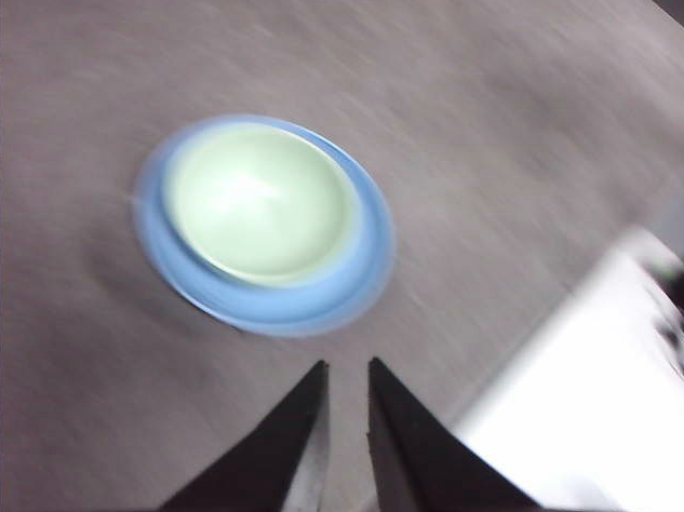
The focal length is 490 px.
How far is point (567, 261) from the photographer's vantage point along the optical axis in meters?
0.493

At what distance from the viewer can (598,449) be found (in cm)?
40.3

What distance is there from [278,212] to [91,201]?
0.146 meters

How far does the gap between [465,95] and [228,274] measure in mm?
368

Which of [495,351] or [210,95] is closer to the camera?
[495,351]

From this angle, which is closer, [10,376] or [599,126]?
[10,376]

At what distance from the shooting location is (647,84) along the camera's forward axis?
0.700 meters

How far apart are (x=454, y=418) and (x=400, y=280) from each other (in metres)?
0.122

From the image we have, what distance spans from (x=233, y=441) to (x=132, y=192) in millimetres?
215

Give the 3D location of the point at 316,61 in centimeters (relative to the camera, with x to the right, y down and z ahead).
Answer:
(-2.8, -21.3, 53.7)

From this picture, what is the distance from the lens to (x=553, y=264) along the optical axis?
0.487m

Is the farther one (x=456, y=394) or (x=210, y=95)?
(x=210, y=95)

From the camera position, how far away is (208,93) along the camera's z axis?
47.7 centimetres

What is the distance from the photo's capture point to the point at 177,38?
50.0 cm

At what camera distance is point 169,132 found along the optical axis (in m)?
0.444

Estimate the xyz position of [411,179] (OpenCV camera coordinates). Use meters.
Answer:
(0.069, -0.076, 0.490)

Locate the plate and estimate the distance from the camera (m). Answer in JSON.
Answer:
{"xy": [363, 273], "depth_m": 0.413}

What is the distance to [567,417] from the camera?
1.346ft
